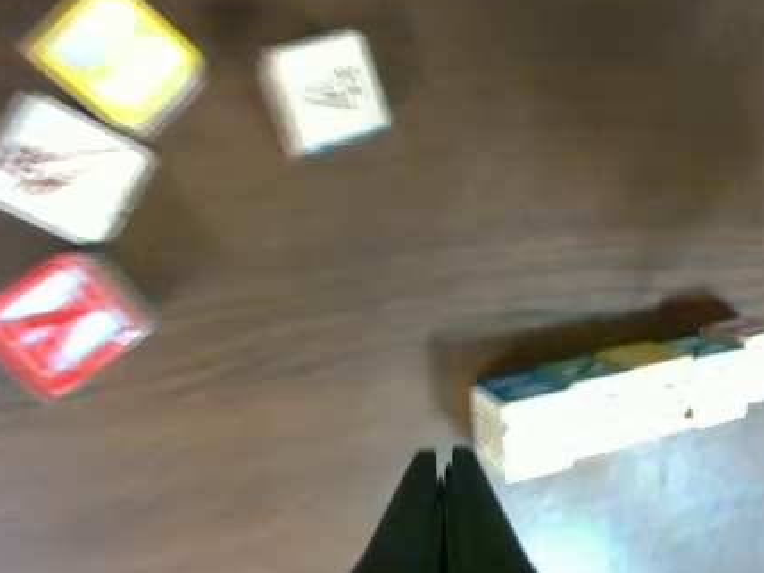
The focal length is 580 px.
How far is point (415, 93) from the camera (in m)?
0.221
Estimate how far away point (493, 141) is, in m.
0.235
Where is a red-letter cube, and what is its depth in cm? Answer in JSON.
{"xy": [61, 323], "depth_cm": 15.8}
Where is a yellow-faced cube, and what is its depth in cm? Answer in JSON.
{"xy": [113, 54], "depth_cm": 15.7}
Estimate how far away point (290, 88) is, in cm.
17.6
